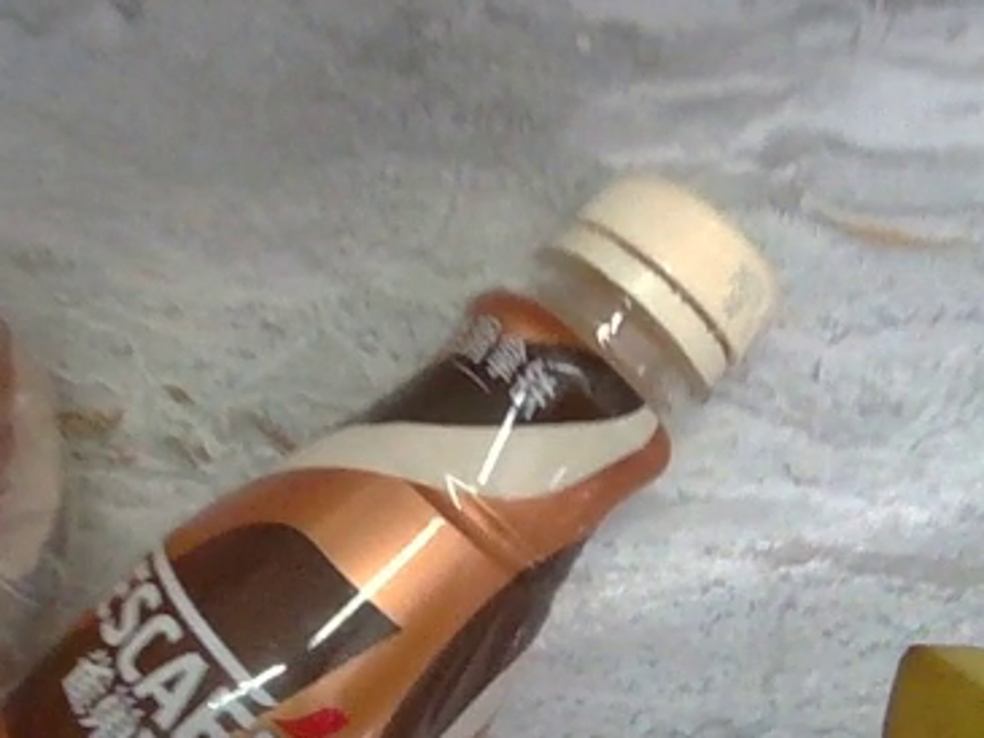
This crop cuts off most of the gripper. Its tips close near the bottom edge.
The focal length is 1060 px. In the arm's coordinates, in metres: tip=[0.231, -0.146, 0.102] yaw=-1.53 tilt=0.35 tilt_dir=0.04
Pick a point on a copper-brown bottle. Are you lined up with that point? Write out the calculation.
Copper-brown bottle: pixel (297, 666)
Where the gripper would land: (375, 554)
Error right in the image ≈ -0.010 m
Error up in the image ≈ -0.013 m
Image right, in the arm's axes = (cos(yaw), sin(yaw)) = (cos(-1.53), sin(-1.53)) = (0.041, -0.999)
Image up, in the arm's axes = (-sin(yaw), cos(yaw)) = (0.999, 0.041)
Move = error right × image right + error up × image up = -0.010 × (0.041, -0.999) + (-0.013) × (0.999, 0.041) = (-0.013, 0.009) m
Target = tip + move = (0.231, -0.146) + (-0.013, 0.009) = (0.218, -0.137) m
Length of the move = √((-0.013)² + 0.009²) = 0.016 m
Lined up (within 0.02 m)? 0.016 < 0.02, so yes
